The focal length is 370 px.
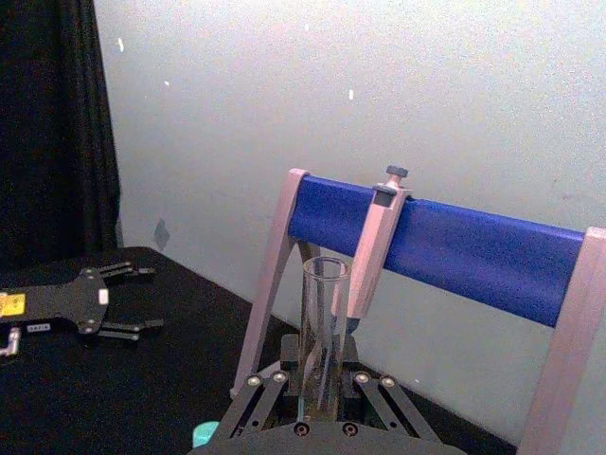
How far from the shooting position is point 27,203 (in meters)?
0.849

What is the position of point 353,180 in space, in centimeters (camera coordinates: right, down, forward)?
(6.9, -6.2, 49.0)

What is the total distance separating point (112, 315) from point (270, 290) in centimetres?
34.0

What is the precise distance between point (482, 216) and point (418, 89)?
0.188 metres

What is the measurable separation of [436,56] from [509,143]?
4.72 inches

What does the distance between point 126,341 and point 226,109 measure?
41.0 centimetres

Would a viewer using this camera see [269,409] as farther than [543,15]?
No

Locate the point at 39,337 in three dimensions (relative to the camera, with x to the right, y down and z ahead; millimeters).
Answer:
(-371, 156, 523)

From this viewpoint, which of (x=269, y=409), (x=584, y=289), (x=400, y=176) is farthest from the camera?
(x=400, y=176)

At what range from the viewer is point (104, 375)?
1.516ft

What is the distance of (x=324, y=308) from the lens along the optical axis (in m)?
0.129

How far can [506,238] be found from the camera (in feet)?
0.904

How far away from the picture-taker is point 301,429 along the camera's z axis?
0.101 meters

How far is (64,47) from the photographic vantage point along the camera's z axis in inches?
33.36

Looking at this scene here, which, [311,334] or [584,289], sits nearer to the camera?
[311,334]

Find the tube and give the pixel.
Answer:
(324, 270)

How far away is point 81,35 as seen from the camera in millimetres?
848

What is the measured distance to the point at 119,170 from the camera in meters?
0.932
